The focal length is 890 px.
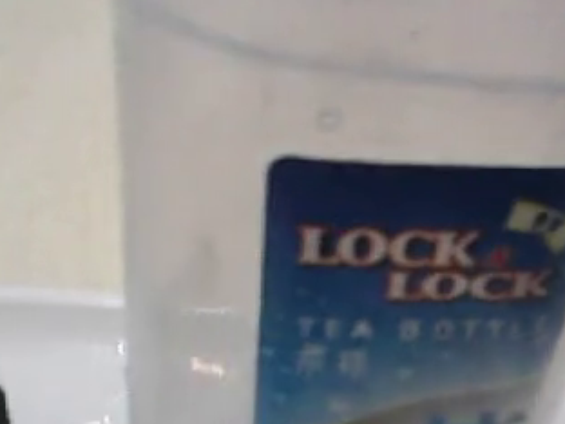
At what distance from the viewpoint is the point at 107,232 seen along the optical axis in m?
0.282

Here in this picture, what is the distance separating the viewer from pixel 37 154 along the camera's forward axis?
0.322 metres

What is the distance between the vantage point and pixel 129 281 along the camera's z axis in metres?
0.249

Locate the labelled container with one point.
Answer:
(383, 134)

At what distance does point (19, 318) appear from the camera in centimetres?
24.1

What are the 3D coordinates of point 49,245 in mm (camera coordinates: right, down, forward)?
(-69, 10, 272)

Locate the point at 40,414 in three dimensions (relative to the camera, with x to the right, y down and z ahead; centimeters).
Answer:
(-5.6, 4.7, 21.0)

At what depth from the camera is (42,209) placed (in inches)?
11.46

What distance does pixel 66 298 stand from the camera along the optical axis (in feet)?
0.810

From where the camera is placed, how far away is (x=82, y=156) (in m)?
0.324

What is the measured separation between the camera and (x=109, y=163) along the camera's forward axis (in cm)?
32.2
